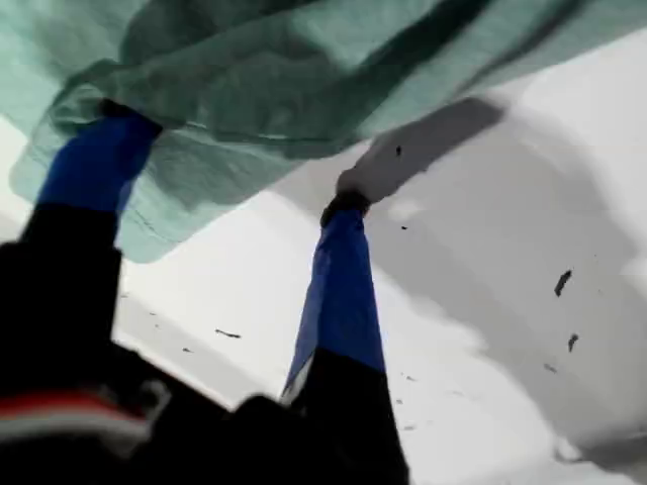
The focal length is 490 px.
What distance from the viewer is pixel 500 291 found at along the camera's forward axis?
0.133 m

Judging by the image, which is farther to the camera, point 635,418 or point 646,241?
point 635,418

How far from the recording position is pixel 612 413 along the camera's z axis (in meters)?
0.167

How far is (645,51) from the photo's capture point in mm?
83

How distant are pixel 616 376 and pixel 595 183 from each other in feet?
0.254

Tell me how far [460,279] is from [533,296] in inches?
0.77

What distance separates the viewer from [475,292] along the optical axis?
135 millimetres

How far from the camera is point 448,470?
0.236 metres

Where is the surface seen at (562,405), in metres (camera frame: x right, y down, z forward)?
(0.082, 0.055, 0.170)

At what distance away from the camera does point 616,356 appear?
0.142 meters

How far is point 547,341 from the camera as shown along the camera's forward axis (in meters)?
0.144

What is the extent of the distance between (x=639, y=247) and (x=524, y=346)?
4.9 cm

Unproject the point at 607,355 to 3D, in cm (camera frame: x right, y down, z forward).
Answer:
(8.2, 3.2, 14.3)

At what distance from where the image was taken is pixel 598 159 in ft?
0.321
